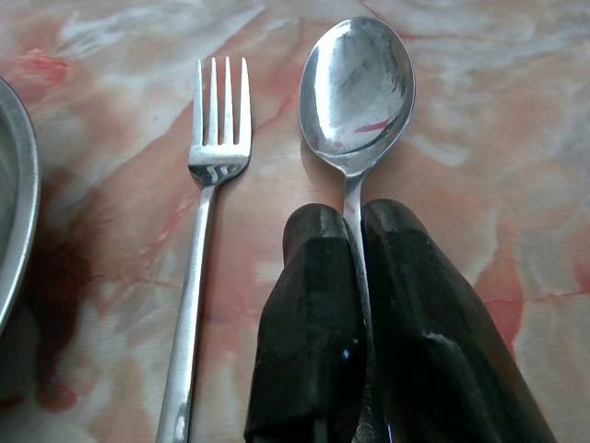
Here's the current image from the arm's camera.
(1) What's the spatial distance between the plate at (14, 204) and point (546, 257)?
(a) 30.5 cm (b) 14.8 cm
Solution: b
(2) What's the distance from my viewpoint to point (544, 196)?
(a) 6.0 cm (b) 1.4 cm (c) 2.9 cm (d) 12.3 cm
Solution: d
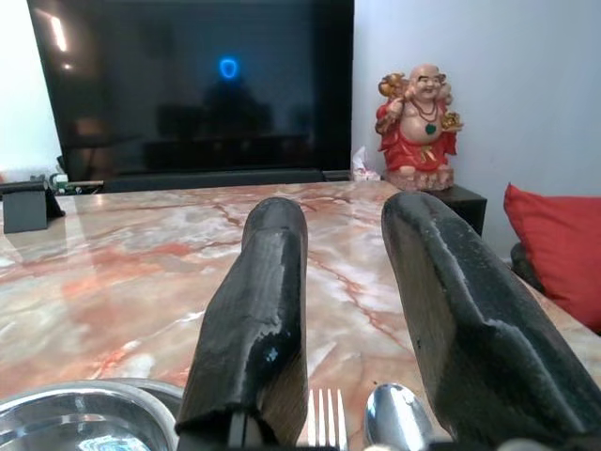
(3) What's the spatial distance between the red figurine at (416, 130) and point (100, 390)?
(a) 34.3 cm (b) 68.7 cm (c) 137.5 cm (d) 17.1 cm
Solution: c
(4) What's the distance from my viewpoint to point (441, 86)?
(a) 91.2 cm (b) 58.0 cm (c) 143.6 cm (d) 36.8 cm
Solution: c
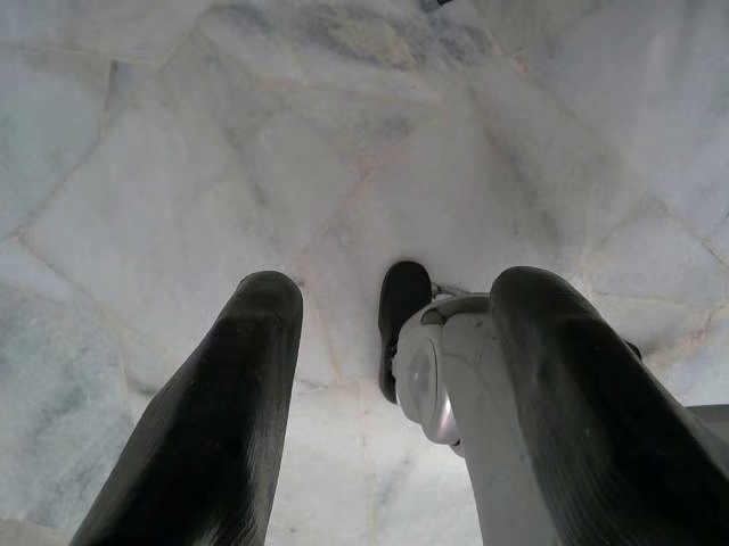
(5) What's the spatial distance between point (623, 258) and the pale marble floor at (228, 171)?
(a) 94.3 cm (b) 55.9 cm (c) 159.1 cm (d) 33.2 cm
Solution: b
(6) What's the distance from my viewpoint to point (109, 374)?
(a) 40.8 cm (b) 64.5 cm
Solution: b
